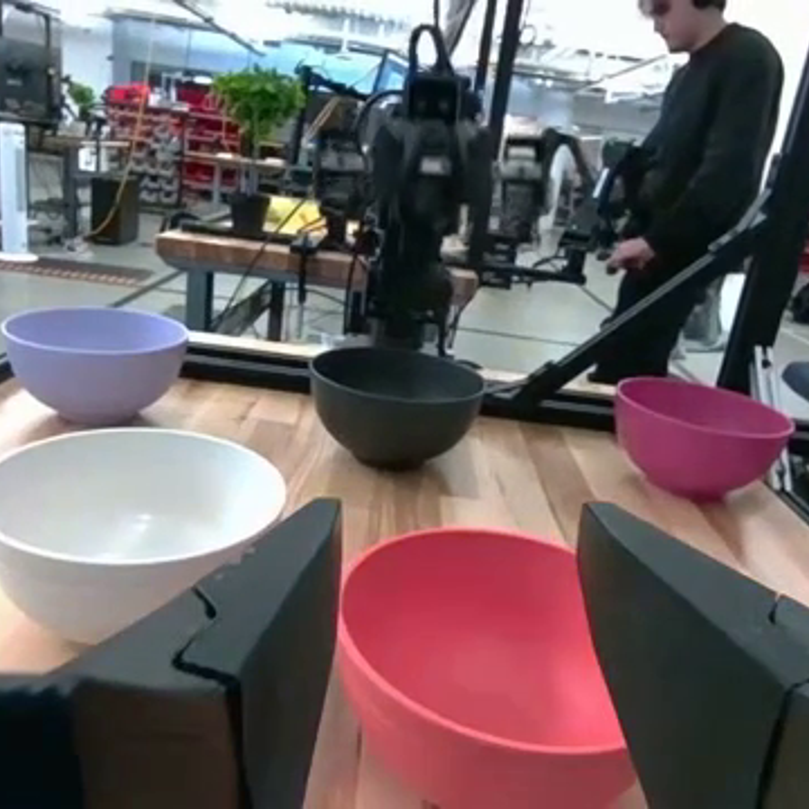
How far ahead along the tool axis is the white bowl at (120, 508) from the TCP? Roughly 30.3 cm
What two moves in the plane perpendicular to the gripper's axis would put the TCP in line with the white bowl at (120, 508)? Left: 18.8 cm / down: 15.4 cm
